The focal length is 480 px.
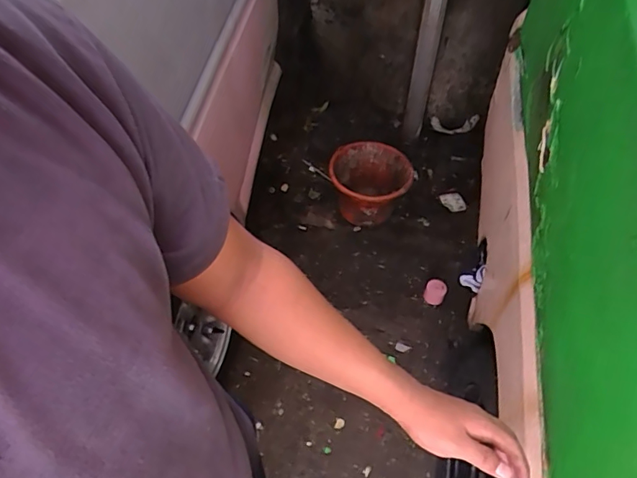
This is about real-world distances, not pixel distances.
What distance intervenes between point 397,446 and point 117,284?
118.7cm

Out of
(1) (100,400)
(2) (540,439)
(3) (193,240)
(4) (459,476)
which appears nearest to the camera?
(1) (100,400)

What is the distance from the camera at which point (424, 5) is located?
1436 mm

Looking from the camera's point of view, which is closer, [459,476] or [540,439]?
[540,439]

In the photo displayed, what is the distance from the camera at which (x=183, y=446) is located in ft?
0.950

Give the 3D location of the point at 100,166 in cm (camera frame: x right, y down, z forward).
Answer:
(-10.3, -3.4, 22.5)

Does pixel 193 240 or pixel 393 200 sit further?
pixel 393 200

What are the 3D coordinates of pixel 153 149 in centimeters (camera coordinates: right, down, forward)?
(-9.3, -5.1, 27.1)

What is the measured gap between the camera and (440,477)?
1180 mm

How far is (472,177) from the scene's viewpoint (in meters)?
1.652

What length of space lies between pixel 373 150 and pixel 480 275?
771 millimetres

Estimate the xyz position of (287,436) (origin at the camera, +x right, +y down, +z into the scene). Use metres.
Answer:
(-0.082, 0.516, 1.254)

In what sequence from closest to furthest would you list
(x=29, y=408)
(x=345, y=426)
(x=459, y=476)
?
1. (x=29, y=408)
2. (x=459, y=476)
3. (x=345, y=426)

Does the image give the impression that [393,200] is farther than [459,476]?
Yes

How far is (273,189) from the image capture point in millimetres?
1712

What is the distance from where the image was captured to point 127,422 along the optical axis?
23.8 cm

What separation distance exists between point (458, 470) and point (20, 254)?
1126 mm

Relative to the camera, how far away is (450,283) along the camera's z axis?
58.18 inches

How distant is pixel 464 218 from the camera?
1.616m

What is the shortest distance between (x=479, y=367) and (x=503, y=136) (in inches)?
24.04

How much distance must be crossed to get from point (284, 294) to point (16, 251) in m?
0.285

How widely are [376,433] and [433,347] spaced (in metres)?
0.291

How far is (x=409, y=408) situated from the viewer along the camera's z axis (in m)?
0.477
